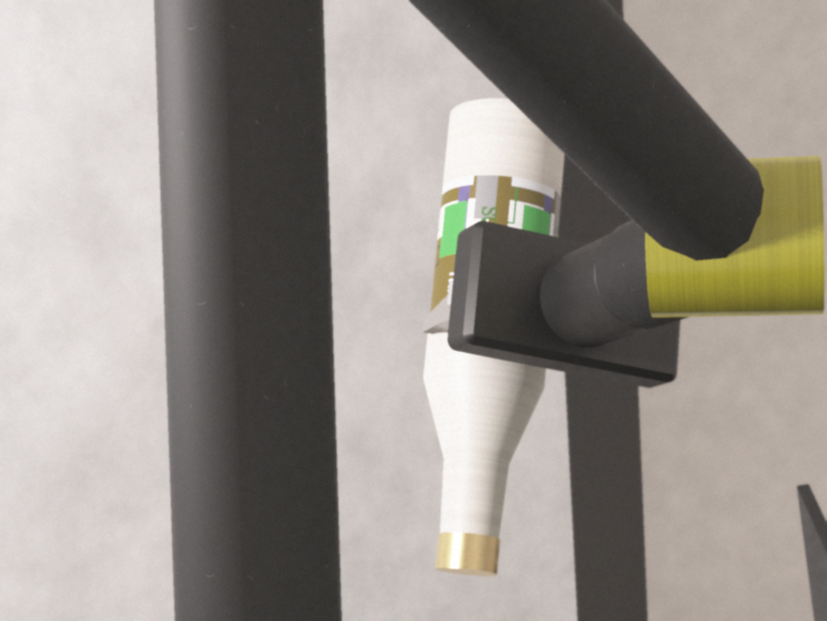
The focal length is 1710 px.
Determine whether the bottle near (473, 388) or pixel (527, 37) is closer to the camera. pixel (527, 37)
distance from camera to pixel (525, 5) (inches)? Leave out the unit. 20.6
Pixel (786, 577) or pixel (39, 519), farther from camera? pixel (786, 577)
